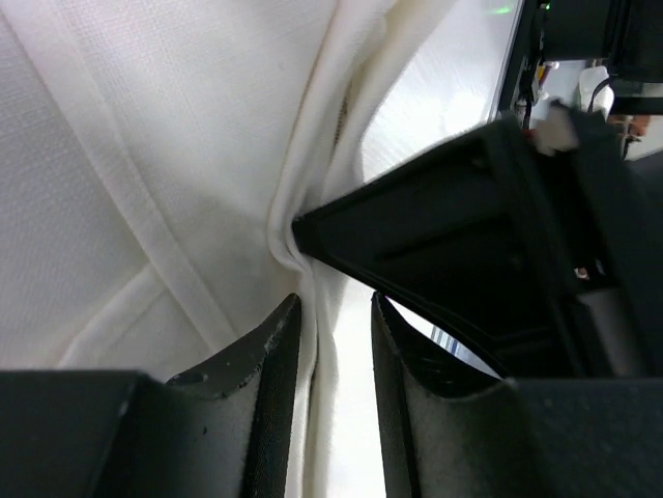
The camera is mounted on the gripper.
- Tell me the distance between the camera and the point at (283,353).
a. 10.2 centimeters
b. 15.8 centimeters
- a
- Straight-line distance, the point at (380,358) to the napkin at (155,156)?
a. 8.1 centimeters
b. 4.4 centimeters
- a
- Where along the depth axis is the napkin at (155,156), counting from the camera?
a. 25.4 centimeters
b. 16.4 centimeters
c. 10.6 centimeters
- c
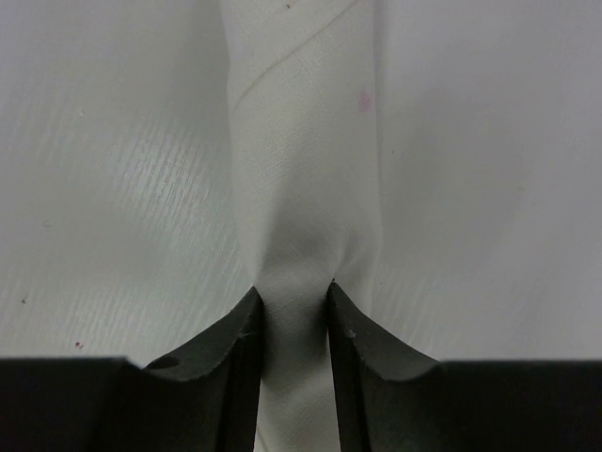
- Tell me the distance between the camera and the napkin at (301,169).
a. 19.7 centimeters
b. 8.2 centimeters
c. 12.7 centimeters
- c
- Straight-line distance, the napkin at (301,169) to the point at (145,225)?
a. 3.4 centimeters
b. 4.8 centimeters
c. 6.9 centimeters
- c
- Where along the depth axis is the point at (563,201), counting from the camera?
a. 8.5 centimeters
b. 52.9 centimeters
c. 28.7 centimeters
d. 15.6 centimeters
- d
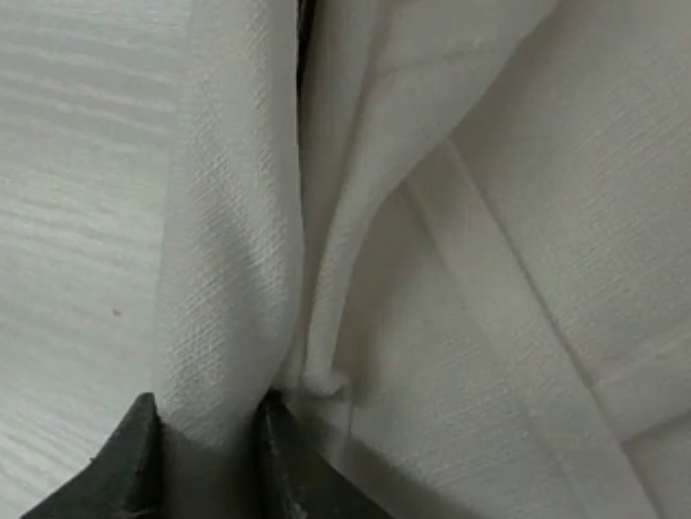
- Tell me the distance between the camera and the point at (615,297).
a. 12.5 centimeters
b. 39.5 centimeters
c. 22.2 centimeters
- a
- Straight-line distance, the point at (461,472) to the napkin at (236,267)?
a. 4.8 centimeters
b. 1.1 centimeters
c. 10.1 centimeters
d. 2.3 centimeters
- a
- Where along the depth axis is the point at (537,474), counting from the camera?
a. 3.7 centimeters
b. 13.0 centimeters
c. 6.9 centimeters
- b
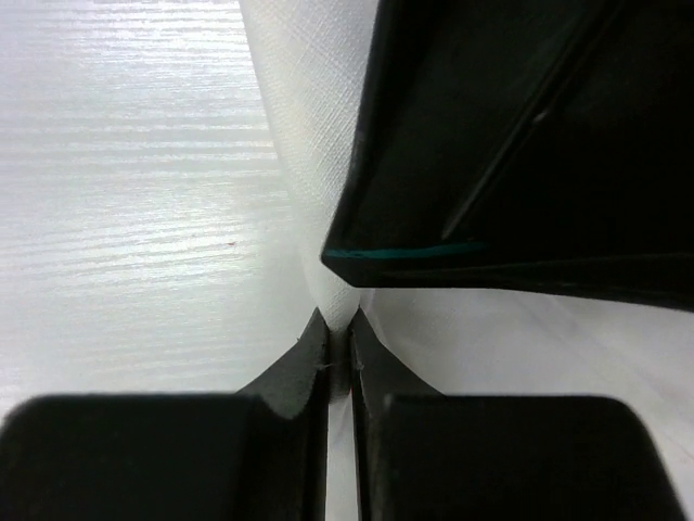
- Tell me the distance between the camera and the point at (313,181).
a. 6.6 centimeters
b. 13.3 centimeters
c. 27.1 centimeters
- b
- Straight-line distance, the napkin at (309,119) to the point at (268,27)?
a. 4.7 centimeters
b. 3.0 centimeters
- b
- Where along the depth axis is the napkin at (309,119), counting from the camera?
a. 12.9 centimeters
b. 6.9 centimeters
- a
